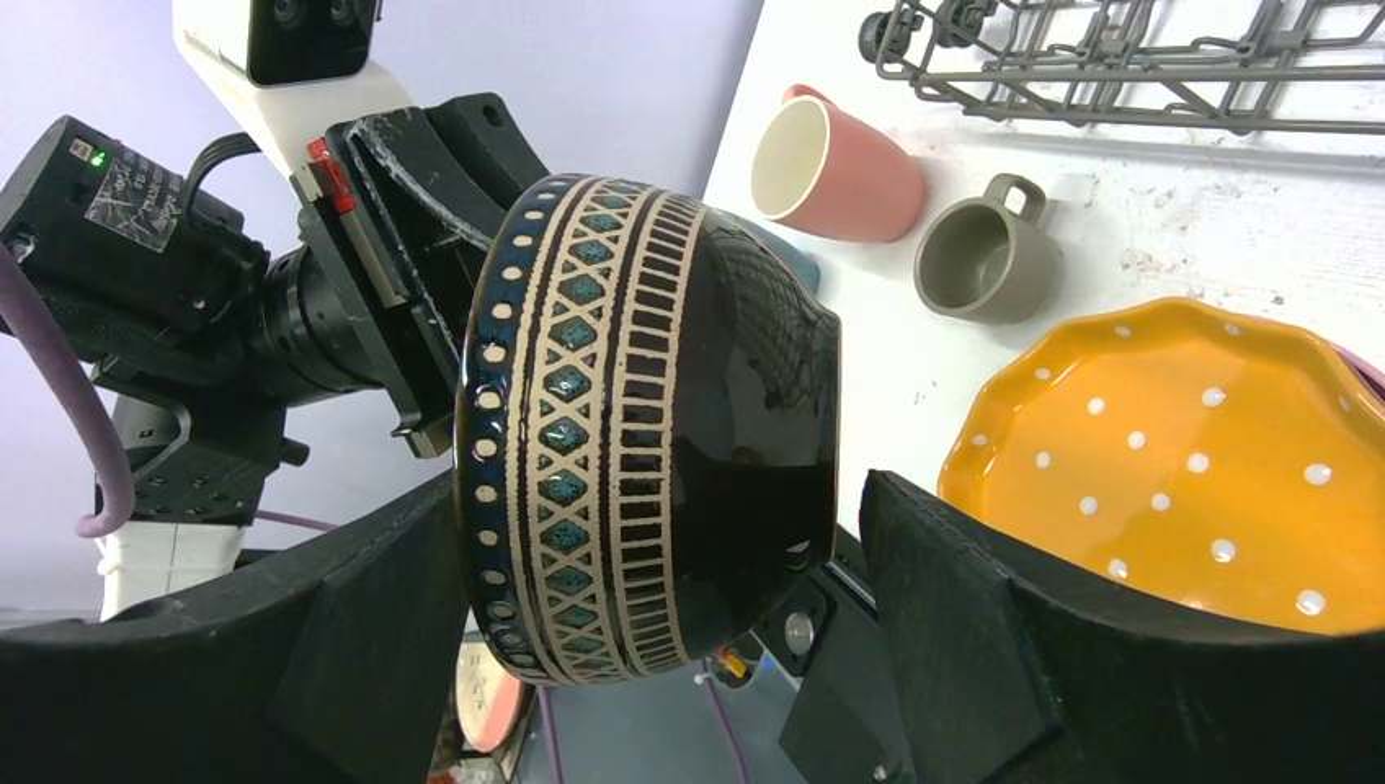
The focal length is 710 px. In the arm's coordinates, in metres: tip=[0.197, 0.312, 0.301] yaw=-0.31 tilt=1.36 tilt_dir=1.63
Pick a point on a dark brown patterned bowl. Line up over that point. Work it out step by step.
Dark brown patterned bowl: at (647, 392)
Going straight down, the gripper lands at: (1212, 528)
Offset right in the image ≈ 0.033 m, ignoring height (the point only appears left of the landing spot because of the viewpoint)
Offset up in the image ≈ 0.006 m
Image right, in the arm's axes = (cos(yaw), sin(yaw)) = (cos(-0.31), sin(-0.31)) = (0.952, -0.305)
Image up, in the arm's axes = (-sin(yaw), cos(yaw)) = (0.305, 0.952)
Move = offset right · image right + offset up · image up = 0.033 · (0.952, -0.305) + 0.006 · (0.305, 0.952) = (0.033, -0.004) m
Goal = tip + move = (0.197, 0.312) + (0.033, -0.004) = (0.230, 0.308) m
Distance to move = √(0.033² + (-0.004)²) = 0.033 m
Already lined up (within 0.02 m)? 0.033 ≥ 0.02, so no
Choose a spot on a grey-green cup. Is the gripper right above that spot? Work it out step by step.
Grey-green cup: at (993, 289)
Going straight down, the gripper lands at: (1212, 528)
Offset right in the image ≈ -0.078 m
Offset up in the image ≈ 0.129 m
Image right, in the arm's axes = (cos(yaw), sin(yaw)) = (cos(-0.31), sin(-0.31)) = (0.952, -0.305)
Image up, in the arm's axes = (-sin(yaw), cos(yaw)) = (0.305, 0.952)
Move = offset right · image right + offset up · image up = -0.078 · (0.952, -0.305) + 0.129 · (0.305, 0.952) = (-0.035, 0.147) m
Goal = tip + move = (0.197, 0.312) + (-0.035, 0.147) = (0.162, 0.459) m
Distance to move = √((-0.035)² + 0.147²) = 0.151 m
Lined up (within 0.02 m)? 0.151 ≥ 0.02, so no
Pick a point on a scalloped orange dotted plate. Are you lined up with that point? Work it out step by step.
Scalloped orange dotted plate: at (1170, 448)
Going straight down, the gripper lands at: (1212, 528)
Offset right in the image ≈ -0.011 m
Offset up in the image ≈ 0.033 m
Image right, in the arm's axes = (cos(yaw), sin(yaw)) = (cos(-0.31), sin(-0.31)) = (0.952, -0.305)
Image up, in the arm's axes = (-sin(yaw), cos(yaw)) = (0.305, 0.952)
Move = offset right · image right + offset up · image up = -0.011 · (0.952, -0.305) + 0.033 · (0.305, 0.952) = (0.000, 0.035) m
Goal = tip + move = (0.197, 0.312) + (0.000, 0.035) = (0.197, 0.347) m
Distance to move = √(0.000² + 0.035²) = 0.035 m
Lined up (within 0.02 m)? 0.035 ≥ 0.02, so no
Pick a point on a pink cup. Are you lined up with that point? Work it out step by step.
Pink cup: at (833, 175)
Going straight down, the gripper lands at: (1212, 528)
Offset right in the image ≈ -0.150 m
Offset up in the image ≈ 0.224 m
Image right, in the arm's axes = (cos(yaw), sin(yaw)) = (cos(-0.31), sin(-0.31)) = (0.952, -0.305)
Image up, in the arm's axes = (-sin(yaw), cos(yaw)) = (0.305, 0.952)
Move = offset right · image right + offset up · image up = -0.150 · (0.952, -0.305) + 0.224 · (0.305, 0.952) = (-0.074, 0.259) m
Goal = tip + move = (0.197, 0.312) + (-0.074, 0.259) = (0.123, 0.571) m
Distance to move = √((-0.074)² + 0.259²) = 0.269 m
Lined up (within 0.02 m)? 0.269 ≥ 0.02, so no
